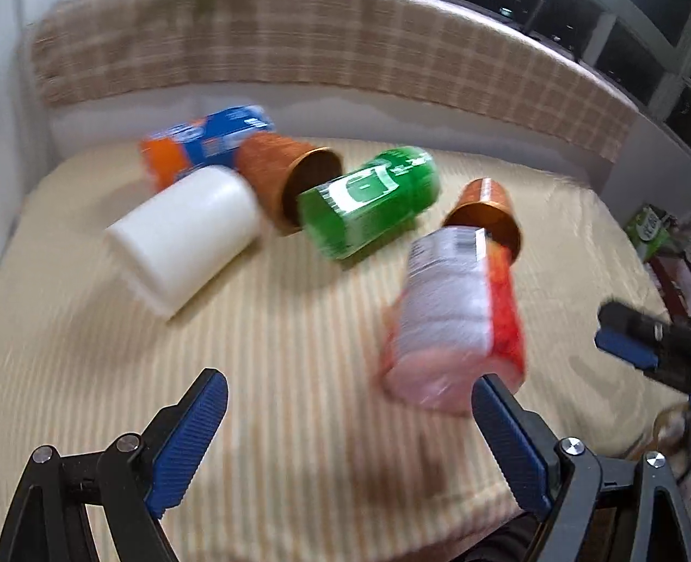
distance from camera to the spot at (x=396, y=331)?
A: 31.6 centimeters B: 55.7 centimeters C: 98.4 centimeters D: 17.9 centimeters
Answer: D
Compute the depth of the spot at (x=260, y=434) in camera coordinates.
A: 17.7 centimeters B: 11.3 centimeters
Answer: A
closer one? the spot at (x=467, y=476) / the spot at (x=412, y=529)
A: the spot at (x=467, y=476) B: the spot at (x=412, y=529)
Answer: B
